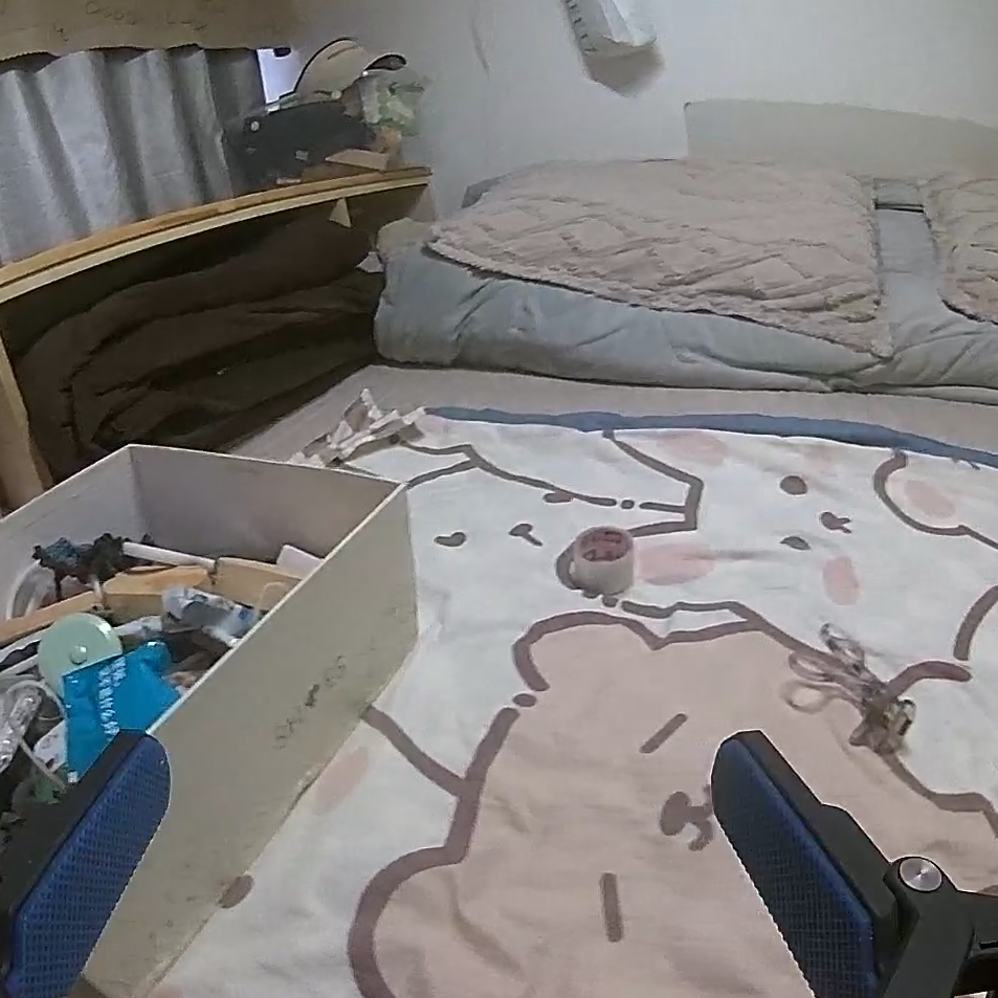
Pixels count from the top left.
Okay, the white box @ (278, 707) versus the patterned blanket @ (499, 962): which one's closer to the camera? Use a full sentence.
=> Between the white box @ (278, 707) and the patterned blanket @ (499, 962), the one closer to the camera is the patterned blanket.
